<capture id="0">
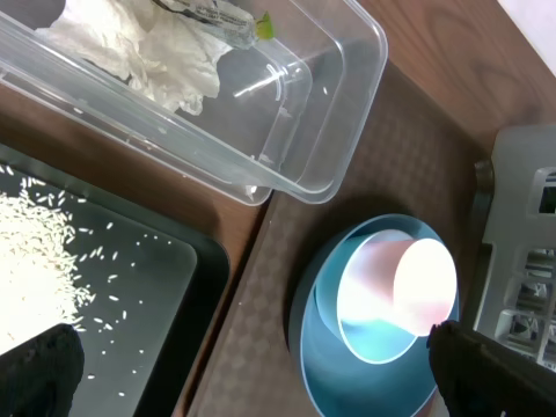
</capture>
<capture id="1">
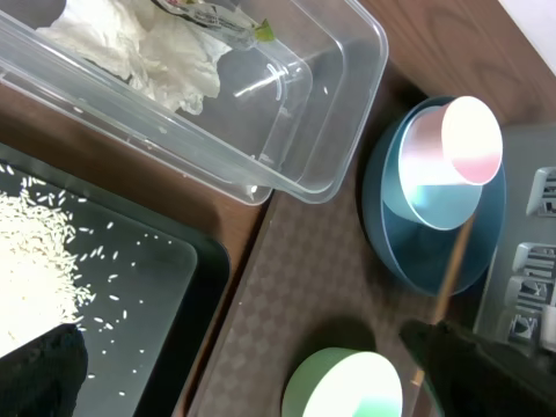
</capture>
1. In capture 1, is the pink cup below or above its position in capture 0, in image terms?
above
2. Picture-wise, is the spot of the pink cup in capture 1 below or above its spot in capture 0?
above
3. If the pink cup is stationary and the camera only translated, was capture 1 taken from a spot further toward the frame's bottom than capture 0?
yes
